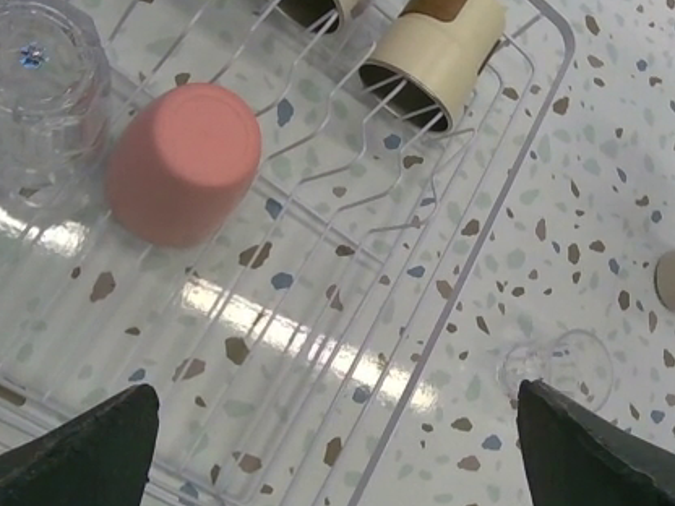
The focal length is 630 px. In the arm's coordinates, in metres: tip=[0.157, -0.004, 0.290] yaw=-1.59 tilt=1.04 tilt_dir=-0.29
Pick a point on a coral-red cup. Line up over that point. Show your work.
Coral-red cup: at (182, 162)
Going straight down, the gripper lands at: (167, 378)
Offset right in the image ≈ -0.016 m (as if seen from straight overhead; perspective puts the point's pixel right of the landing spot)
Offset up in the image ≈ 0.100 m
Image right, in the arm's axes = (cos(yaw), sin(yaw)) = (cos(-1.59), sin(-1.59)) = (-0.019, -1.000)
Image up, in the arm's axes = (-sin(yaw), cos(yaw)) = (1.000, -0.019)
Move = offset right · image right + offset up · image up = -0.016 · (-0.019, -1.000) + 0.100 · (1.000, -0.019) = (0.100, 0.014) m
Goal = tip + move = (0.157, -0.004) + (0.100, 0.014) = (0.257, 0.010) m
Length of the move = √(0.100² + 0.014²) = 0.101 m
Lined up already (within 0.02 m)? 0.101 ≥ 0.02, so no
